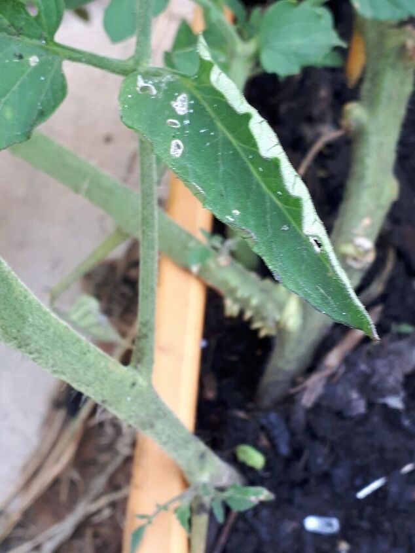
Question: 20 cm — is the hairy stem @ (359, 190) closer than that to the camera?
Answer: No.

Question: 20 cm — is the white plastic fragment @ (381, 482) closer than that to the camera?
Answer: No.

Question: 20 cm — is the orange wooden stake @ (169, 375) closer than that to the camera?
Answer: No.

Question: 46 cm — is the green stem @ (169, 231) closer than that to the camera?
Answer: Yes.

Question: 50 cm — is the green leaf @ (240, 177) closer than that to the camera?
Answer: Yes.

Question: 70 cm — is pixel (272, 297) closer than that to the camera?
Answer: Yes.

